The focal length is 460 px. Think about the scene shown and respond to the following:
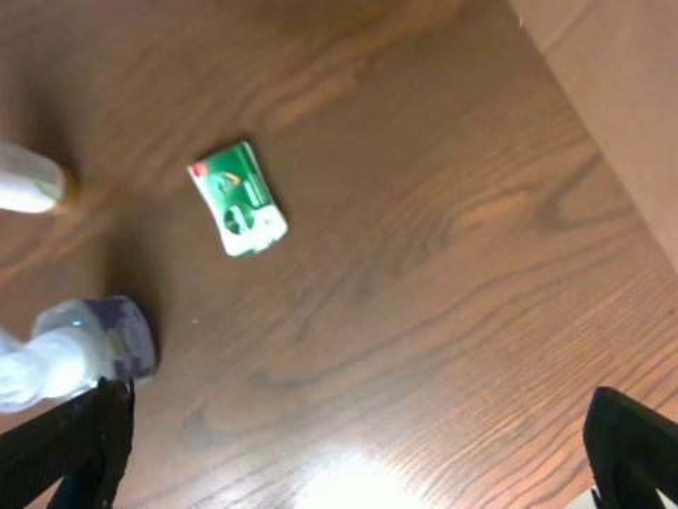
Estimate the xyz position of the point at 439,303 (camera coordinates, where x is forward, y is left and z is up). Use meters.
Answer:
(0.430, -0.096, -0.046)

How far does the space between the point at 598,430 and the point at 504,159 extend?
0.39 m

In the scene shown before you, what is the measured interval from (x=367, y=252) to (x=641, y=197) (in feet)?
0.89

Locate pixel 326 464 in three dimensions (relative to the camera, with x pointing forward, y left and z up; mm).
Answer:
(419, 10, -191)

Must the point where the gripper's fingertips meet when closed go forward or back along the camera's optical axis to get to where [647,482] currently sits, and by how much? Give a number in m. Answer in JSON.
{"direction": "back", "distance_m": 0.018}

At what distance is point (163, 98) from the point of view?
0.43 metres

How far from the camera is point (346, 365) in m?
0.42

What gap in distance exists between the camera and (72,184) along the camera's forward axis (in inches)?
16.30

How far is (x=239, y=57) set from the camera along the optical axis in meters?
0.43

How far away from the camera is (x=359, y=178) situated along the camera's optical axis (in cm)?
43.3

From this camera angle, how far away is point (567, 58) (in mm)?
419

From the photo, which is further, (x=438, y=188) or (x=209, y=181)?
(x=438, y=188)

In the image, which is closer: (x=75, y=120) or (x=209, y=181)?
(x=209, y=181)

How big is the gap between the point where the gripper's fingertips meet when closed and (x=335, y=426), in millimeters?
348

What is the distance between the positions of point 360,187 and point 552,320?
225 millimetres

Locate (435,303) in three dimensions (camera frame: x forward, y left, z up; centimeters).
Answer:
(43.0, -9.2, -4.6)

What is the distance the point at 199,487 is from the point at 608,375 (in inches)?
15.61

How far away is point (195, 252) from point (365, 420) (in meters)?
0.22

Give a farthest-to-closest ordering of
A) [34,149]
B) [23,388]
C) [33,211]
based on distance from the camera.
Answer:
[34,149] > [33,211] > [23,388]

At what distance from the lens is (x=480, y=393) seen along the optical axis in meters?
0.43

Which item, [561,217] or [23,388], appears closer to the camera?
[23,388]

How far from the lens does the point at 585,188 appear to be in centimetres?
44.2

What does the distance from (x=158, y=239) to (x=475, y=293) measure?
29.7 centimetres

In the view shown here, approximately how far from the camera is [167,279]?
42.1 cm

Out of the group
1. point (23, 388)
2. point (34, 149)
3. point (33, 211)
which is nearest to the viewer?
point (23, 388)

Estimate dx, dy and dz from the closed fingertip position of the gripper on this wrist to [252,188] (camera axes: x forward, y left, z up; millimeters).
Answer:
(303, 78, 91)

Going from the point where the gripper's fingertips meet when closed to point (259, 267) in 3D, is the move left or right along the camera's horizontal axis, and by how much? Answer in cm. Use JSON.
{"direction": "left", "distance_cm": 7.6}
